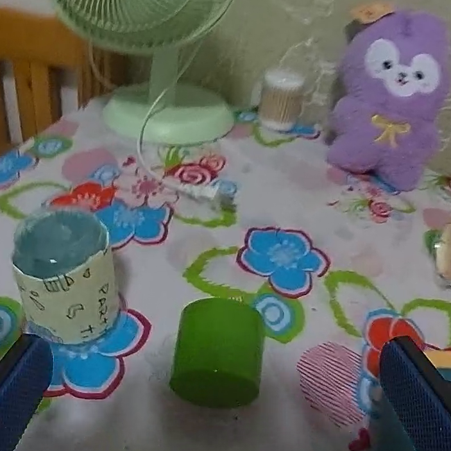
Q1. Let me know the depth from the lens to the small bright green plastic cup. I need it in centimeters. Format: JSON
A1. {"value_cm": 20.2}

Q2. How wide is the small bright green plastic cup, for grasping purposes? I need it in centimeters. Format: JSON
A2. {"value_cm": 4.8}

